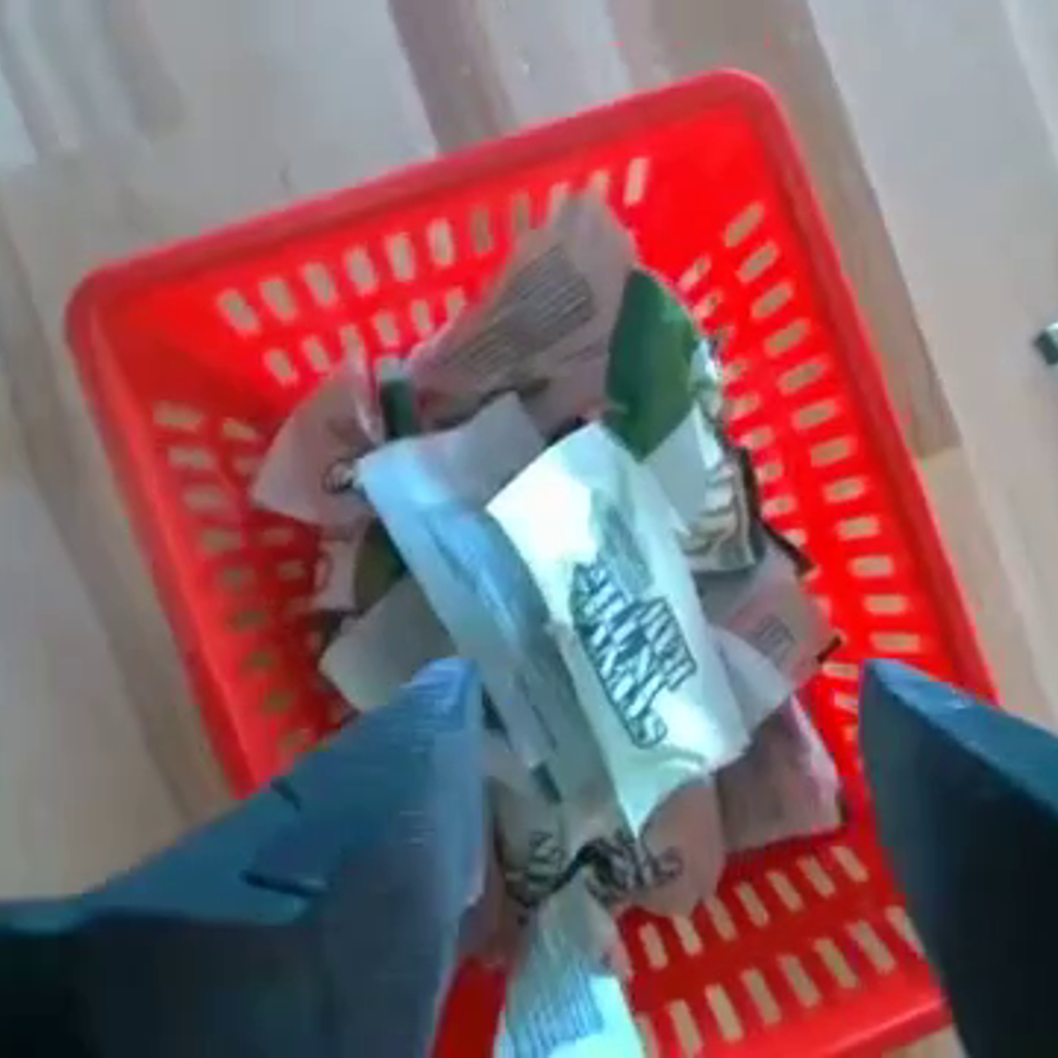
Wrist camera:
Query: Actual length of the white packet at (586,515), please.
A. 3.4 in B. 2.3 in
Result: B
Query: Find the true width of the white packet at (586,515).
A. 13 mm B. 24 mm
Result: B
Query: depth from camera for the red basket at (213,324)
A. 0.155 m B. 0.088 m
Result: A
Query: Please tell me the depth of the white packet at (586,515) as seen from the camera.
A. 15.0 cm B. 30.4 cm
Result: A
